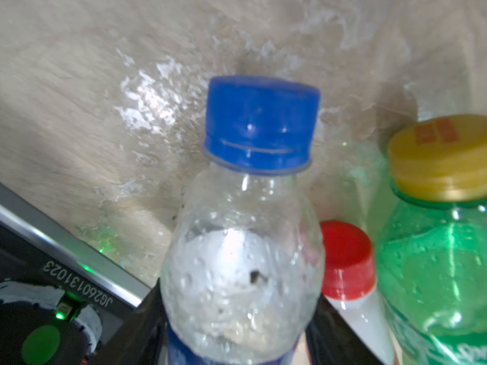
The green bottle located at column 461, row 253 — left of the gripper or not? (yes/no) No.
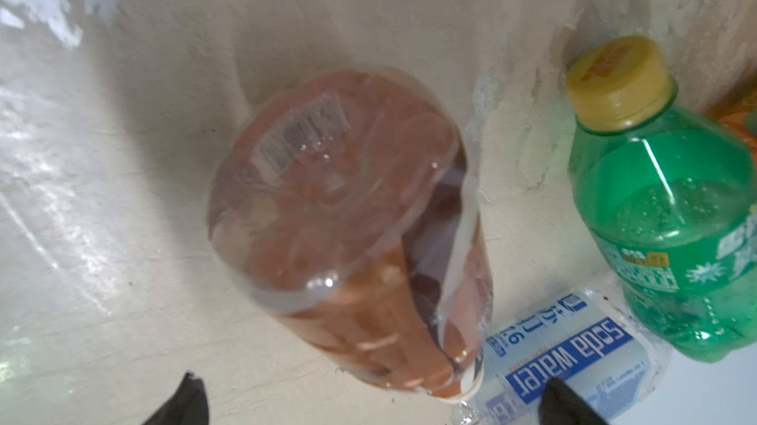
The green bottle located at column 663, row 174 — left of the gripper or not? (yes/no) No.
